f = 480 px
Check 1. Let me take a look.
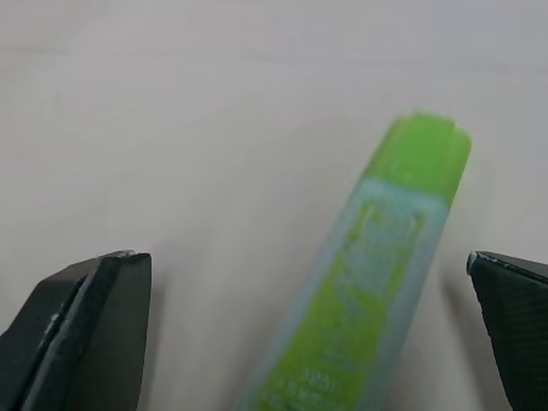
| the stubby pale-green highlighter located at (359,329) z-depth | 9 cm. |
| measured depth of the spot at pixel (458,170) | 12 cm. |
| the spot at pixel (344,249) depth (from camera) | 10 cm. |
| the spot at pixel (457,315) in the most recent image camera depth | 11 cm. |
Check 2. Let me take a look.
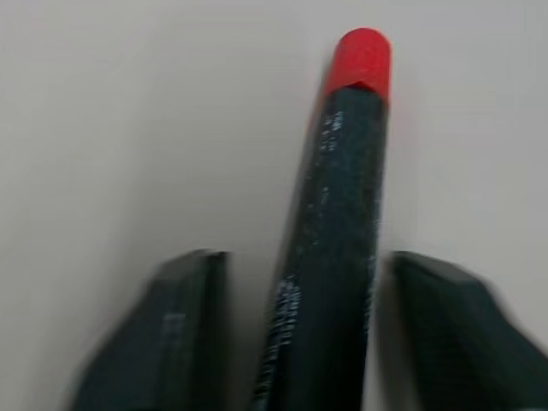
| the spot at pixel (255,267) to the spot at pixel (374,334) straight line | 3 cm. |
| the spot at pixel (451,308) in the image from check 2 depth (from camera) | 7 cm. |
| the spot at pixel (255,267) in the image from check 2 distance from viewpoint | 10 cm. |
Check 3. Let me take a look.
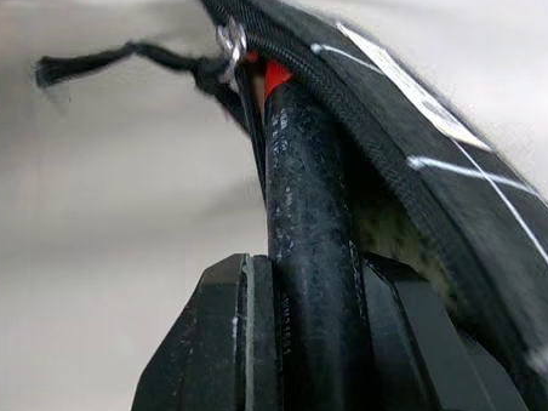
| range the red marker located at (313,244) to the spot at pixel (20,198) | 19 cm. |
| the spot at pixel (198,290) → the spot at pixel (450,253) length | 4 cm. |
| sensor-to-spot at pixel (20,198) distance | 23 cm. |
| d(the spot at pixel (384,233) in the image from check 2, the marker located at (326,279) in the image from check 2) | 3 cm. |
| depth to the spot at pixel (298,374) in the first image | 8 cm. |
